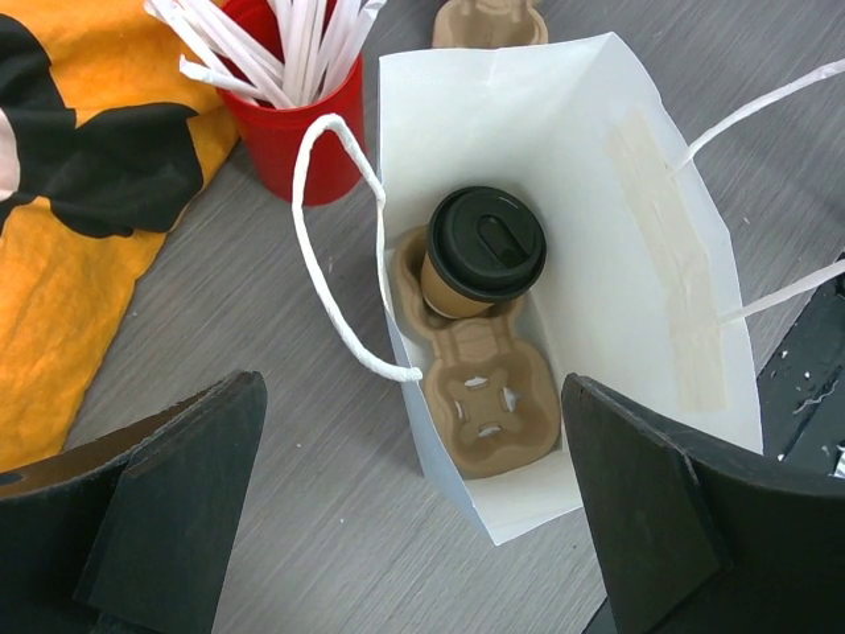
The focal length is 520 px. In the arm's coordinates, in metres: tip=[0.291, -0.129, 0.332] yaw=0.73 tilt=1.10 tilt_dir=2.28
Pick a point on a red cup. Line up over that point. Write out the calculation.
Red cup: at (271, 132)
Where the gripper would land: (397, 421)
Gap right in the image ≈ -0.094 m
Gap up in the image ≈ 0.197 m
Image right, in the arm's axes = (cos(yaw), sin(yaw)) = (cos(0.73), sin(0.73)) = (0.745, 0.667)
Image up, in the arm's axes = (-sin(yaw), cos(yaw)) = (-0.667, 0.745)
Move = gap right × image right + gap up × image up = -0.094 × (0.745, 0.667) + 0.197 × (-0.667, 0.745) = (-0.201, 0.084) m
New position = tip + move = (0.291, -0.129) + (-0.201, 0.084) = (0.090, -0.045) m
Length of the move = √((-0.201)² + 0.084²) = 0.218 m
Lined up before moving (within 0.02 m)? 0.218 ≥ 0.02, so no
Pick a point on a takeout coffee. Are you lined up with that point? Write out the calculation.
Takeout coffee: at (485, 256)
Where the gripper would land: (397, 421)
Gap right in the image ≈ 0.056 m
Gap up in the image ≈ 0.105 m
Image right, in the arm's axes = (cos(yaw), sin(yaw)) = (cos(0.73), sin(0.73)) = (0.745, 0.667)
Image up, in the arm's axes = (-sin(yaw), cos(yaw)) = (-0.667, 0.745)
Move = gap right × image right + gap up × image up = 0.056 × (0.745, 0.667) + 0.105 × (-0.667, 0.745) = (-0.028, 0.116) m
New position = tip + move = (0.291, -0.129) + (-0.028, 0.116) = (0.263, -0.013) m
Length of the move = √((-0.028)² + 0.116²) = 0.119 m
Lined up (within 0.02 m)? 0.119 ≥ 0.02, so no
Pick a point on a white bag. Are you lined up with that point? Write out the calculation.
White bag: at (561, 126)
Where the gripper would land: (397, 421)
Gap right in the image ≈ 0.090 m
Gap up in the image ≈ 0.159 m
Image right, in the arm's axes = (cos(yaw), sin(yaw)) = (cos(0.73), sin(0.73)) = (0.745, 0.667)
Image up, in the arm's axes = (-sin(yaw), cos(yaw)) = (-0.667, 0.745)
Move = gap right × image right + gap up × image up = 0.090 × (0.745, 0.667) + 0.159 × (-0.667, 0.745) = (-0.039, 0.178) m
New position = tip + move = (0.291, -0.129) + (-0.039, 0.178) = (0.252, 0.049) m
Length of the move = √((-0.039)² + 0.178²) = 0.182 m
Lined up (within 0.02 m)? 0.182 ≥ 0.02, so no
